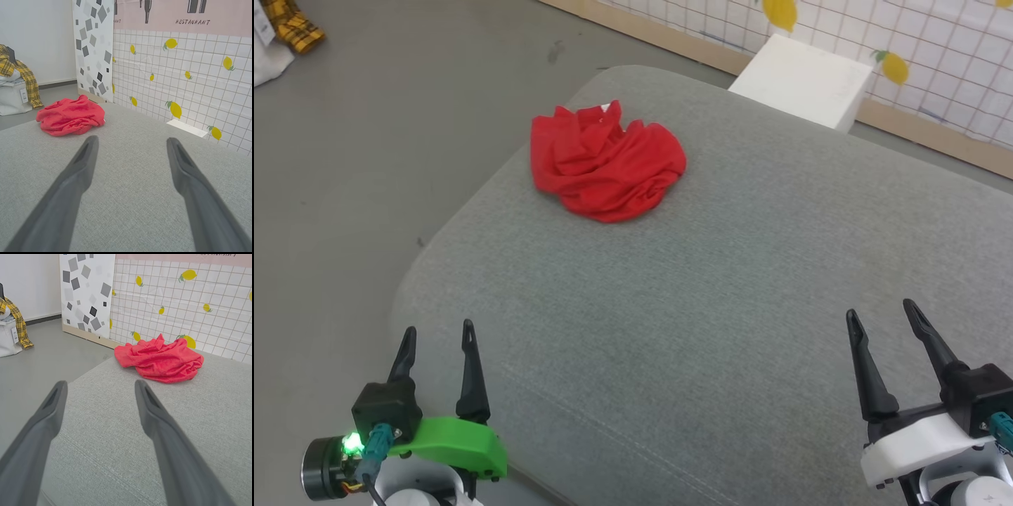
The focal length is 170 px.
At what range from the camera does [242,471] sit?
25.6 centimetres

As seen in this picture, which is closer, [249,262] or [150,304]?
[249,262]

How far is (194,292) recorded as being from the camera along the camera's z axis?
94.7 cm

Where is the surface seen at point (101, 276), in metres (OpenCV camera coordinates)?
(-0.166, -0.715, 1.129)

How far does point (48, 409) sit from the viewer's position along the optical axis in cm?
7.8

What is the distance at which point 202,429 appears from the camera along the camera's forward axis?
0.994ft

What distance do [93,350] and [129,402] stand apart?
1.051 m

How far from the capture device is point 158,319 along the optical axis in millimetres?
1094

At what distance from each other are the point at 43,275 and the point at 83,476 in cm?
189.6

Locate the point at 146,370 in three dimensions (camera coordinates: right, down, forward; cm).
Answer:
(4.3, -2.2, 39.2)

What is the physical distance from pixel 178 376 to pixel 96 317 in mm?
1087

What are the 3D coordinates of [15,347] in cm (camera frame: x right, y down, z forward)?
(-79.7, -24.0, 111.3)

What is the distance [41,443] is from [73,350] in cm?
131.0

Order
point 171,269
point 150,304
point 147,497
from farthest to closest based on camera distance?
1. point 150,304
2. point 171,269
3. point 147,497

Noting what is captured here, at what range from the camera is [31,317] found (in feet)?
5.280

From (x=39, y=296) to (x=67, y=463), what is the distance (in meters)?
1.833

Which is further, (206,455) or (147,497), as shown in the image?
(206,455)

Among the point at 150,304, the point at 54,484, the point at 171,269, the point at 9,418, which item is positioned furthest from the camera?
the point at 150,304

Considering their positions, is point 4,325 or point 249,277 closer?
point 249,277

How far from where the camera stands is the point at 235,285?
2.822 feet

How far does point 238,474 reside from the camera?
9.96 inches

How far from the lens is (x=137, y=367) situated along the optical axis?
40.5 cm

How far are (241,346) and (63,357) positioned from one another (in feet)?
3.476
